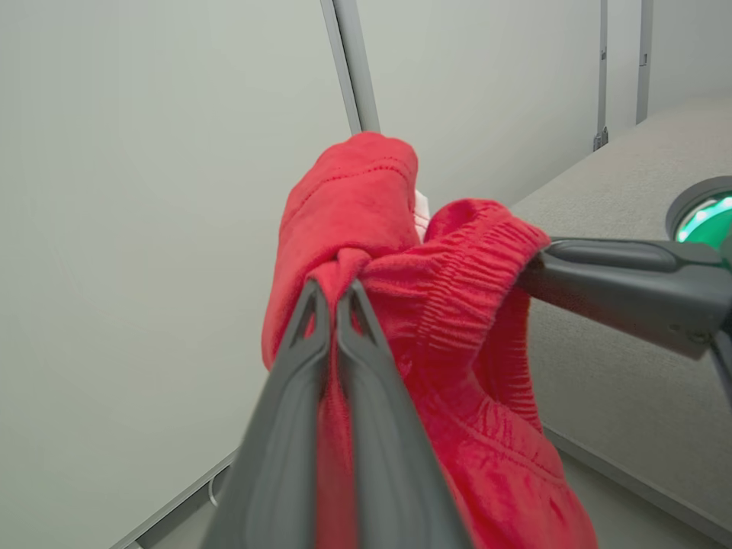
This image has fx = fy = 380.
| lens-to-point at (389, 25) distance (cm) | 70.3 |
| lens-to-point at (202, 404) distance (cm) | 62.9 |
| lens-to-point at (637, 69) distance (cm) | 137.3 |
